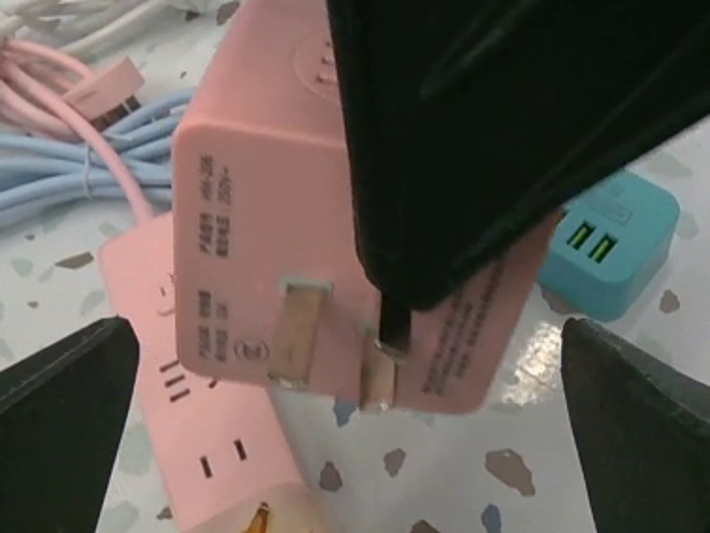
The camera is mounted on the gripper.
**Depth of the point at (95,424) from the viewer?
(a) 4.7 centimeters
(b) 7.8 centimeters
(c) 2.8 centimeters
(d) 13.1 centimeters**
d

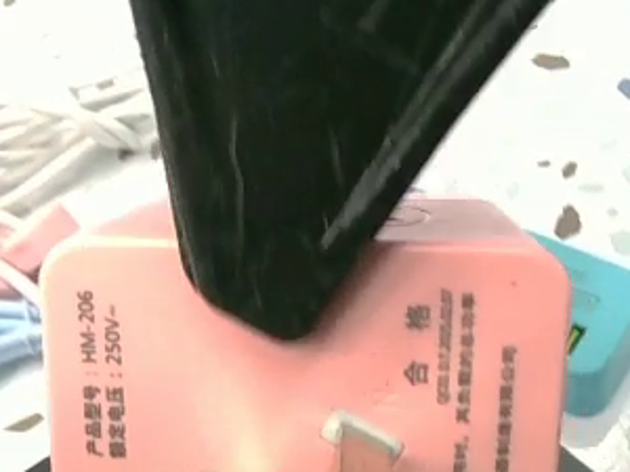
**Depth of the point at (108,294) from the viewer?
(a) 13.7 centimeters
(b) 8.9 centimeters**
b

